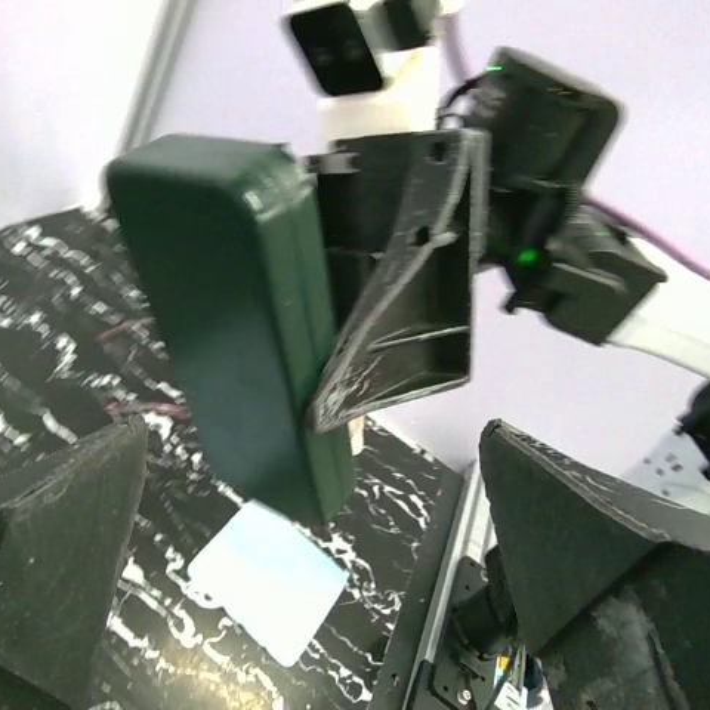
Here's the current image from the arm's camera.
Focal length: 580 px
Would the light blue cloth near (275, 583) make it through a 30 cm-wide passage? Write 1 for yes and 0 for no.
1
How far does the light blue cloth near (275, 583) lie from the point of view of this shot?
0.594 m
